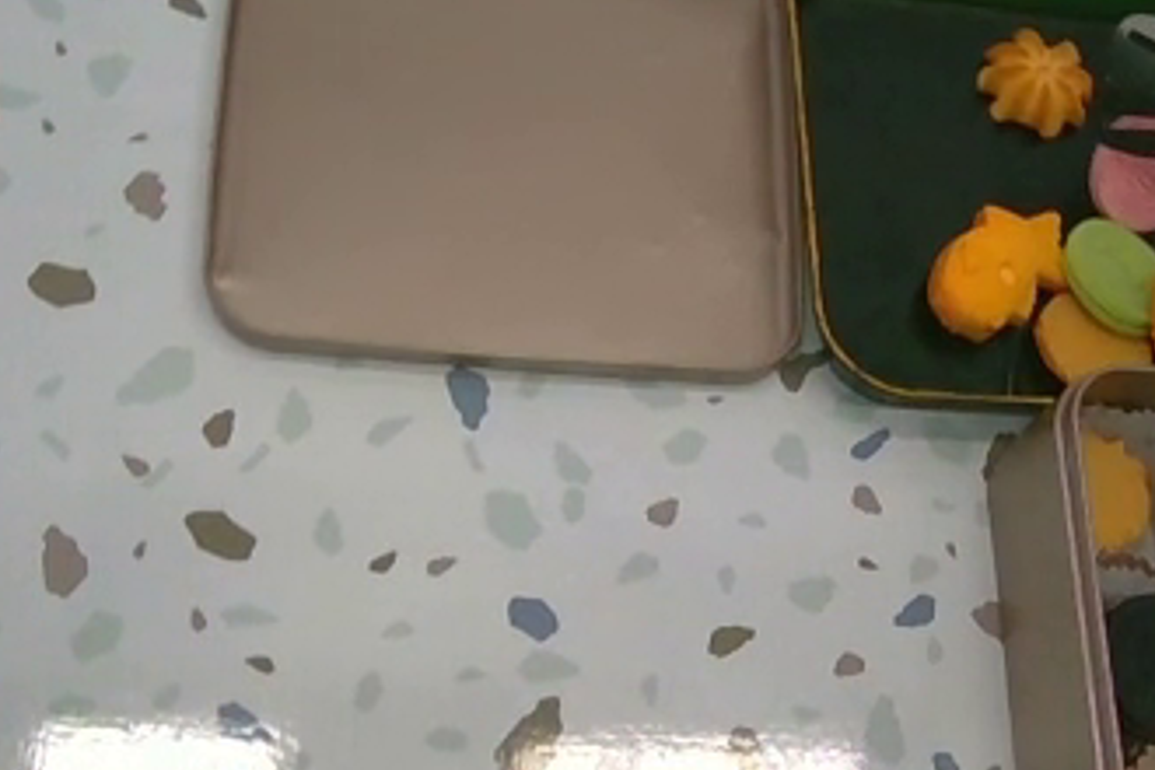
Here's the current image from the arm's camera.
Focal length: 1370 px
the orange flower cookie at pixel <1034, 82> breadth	4.1 centimeters
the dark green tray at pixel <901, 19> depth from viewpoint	50.2 centimeters
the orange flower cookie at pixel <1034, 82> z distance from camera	48.8 centimeters
